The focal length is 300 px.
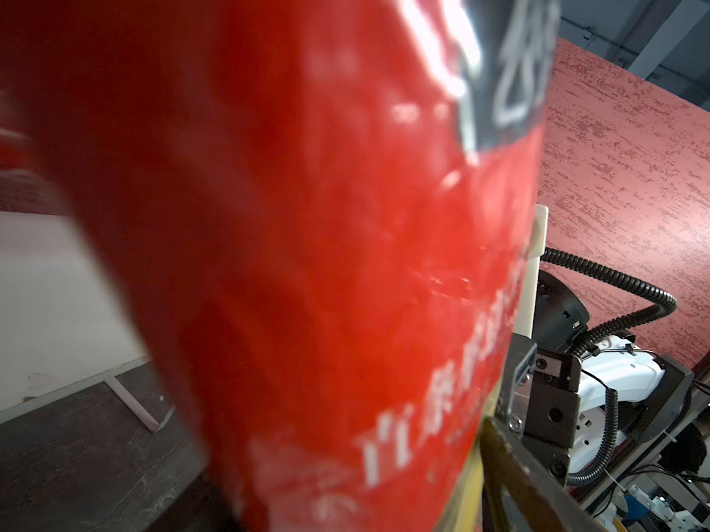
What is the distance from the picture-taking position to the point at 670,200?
0.614 meters

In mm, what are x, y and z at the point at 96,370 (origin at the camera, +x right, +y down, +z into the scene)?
(-191, 73, 233)

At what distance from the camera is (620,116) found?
25.41 inches

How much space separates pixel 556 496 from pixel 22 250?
40.3 centimetres

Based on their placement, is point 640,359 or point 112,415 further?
point 112,415

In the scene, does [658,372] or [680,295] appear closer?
[658,372]

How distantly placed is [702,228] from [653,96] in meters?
0.288

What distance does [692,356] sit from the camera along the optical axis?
1.974 ft

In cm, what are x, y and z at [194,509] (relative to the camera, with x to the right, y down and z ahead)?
(-3.3, 4.8, 6.5)

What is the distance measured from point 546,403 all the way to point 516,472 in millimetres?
118

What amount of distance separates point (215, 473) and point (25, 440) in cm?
39.8

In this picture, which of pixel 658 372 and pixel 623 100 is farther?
pixel 623 100

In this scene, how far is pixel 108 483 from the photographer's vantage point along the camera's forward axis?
323 mm

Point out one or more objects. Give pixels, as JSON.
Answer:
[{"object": "bag", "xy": [316, 276]}]

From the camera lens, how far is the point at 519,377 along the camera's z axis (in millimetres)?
132

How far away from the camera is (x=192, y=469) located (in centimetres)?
37.9

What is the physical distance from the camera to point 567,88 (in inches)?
26.92

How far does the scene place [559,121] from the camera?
0.690 metres
